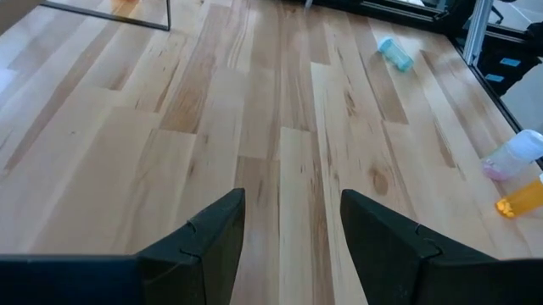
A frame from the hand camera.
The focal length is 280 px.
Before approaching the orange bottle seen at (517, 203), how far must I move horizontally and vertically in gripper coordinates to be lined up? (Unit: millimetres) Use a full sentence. The in-plane displacement from the gripper axis to the orange bottle seen at (517, 203) amounts to 252 millimetres right and 94 millimetres down.
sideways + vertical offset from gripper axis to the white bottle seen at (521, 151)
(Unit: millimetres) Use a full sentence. Aligning the claw with the white bottle seen at (521, 151) in the gripper's frame takes 263 millimetres right and 43 millimetres down.
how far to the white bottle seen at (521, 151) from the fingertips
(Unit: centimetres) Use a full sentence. Measured at the fingertips, my distance to the white bottle seen at (521, 151) is 32.6 centimetres.
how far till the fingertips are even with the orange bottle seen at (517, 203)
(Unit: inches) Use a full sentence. In the gripper's forward direction, the gap from the tips to the orange bottle seen at (517, 203) measures 6.4 inches.
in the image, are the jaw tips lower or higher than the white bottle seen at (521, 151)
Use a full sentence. The jaw tips are lower in the image.
